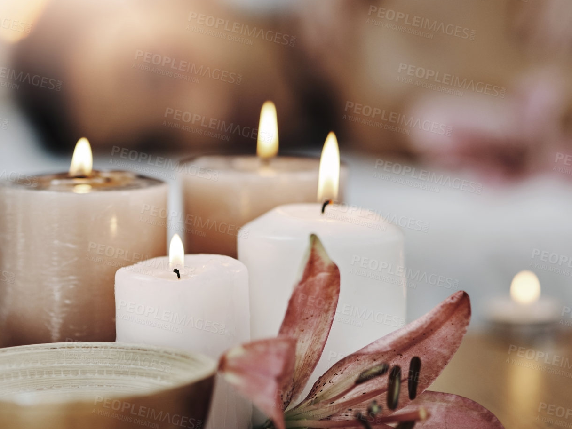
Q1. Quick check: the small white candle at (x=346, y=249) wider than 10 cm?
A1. no

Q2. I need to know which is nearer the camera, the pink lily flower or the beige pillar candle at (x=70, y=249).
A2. the pink lily flower

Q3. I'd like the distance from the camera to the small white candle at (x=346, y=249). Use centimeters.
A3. 43.9 cm

